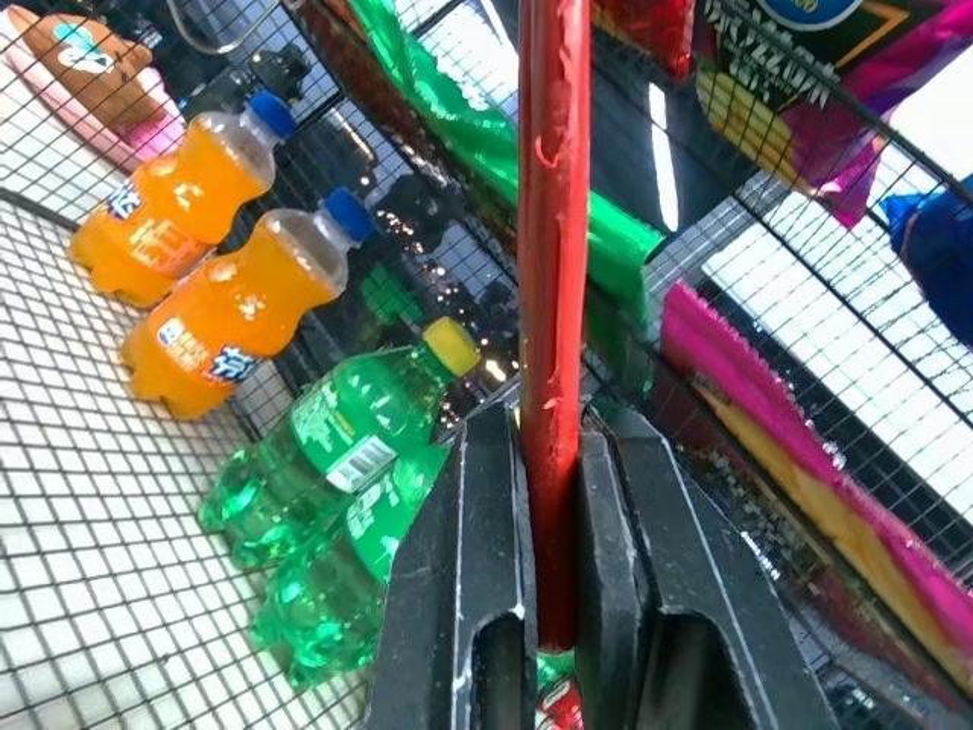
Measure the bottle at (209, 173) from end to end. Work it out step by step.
Real size ≈ 16.2 cm
Edge pixels: (94, 286), (283, 102)
Size in the image = √((283 − 94)² + (286 − 102)²) = 264 px
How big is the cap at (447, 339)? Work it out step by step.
Real size ≈ 3.0 cm
Edge pixels: (433, 322), (472, 369)
Size in the image = √((472 − 433)² + (369 − 322)²) = 61 px
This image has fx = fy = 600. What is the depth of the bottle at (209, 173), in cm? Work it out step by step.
Distance from the camera = focal length × real size / size in the image = 600 × 16.2 / 264 = 36.8 cm
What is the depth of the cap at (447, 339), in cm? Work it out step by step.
Distance from the camera = focal length × real size / size in the image = 600 × 3.0 / 61 = 29.5 cm
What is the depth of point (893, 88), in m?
0.223
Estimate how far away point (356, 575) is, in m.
0.261
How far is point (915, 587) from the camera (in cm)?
13.5
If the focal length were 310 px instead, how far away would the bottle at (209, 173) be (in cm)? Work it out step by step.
Distance from the camera = focal length × real size / size in the image = 310 × 16.2 / 264 = 19.0 cm
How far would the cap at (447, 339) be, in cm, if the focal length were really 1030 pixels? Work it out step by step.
Distance from the camera = focal length × real size / size in the image = 1030 × 3.0 / 61 = 50.7 cm
